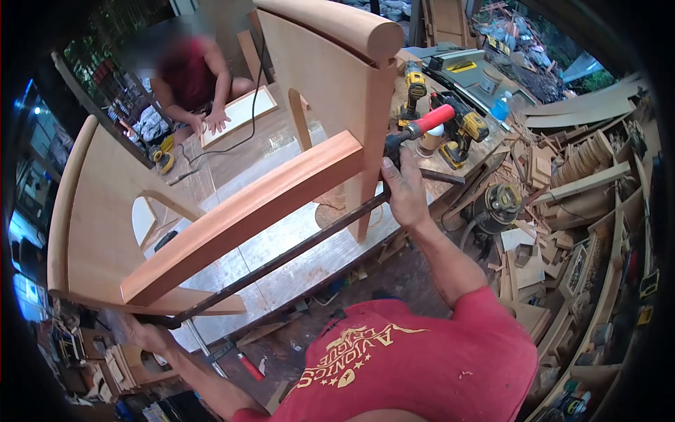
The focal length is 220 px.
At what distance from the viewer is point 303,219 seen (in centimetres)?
66.4

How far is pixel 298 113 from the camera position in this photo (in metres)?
0.49

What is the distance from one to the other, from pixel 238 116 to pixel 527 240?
2.14m

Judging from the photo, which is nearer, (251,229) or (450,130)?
(251,229)

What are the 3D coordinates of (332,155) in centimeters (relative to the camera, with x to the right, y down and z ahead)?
(-0.5, -5.5, 22.8)

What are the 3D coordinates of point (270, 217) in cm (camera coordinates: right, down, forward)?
(-7.7, 1.2, 23.9)

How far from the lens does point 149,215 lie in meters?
0.69

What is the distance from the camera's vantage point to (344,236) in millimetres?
625

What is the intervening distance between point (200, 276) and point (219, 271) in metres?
0.09

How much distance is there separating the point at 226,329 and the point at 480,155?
111.7cm

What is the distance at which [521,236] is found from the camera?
126.8 centimetres

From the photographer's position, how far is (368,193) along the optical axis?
360 millimetres

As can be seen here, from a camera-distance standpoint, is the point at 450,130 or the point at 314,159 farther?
the point at 450,130

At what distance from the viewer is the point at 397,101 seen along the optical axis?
87.7 cm

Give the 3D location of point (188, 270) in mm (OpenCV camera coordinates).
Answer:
(-191, 81, 221)

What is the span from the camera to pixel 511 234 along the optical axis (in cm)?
131.7

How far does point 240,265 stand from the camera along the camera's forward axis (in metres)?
0.61

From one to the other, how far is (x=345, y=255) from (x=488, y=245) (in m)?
1.36

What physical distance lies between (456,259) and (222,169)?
2.681ft

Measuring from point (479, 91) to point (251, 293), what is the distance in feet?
4.60
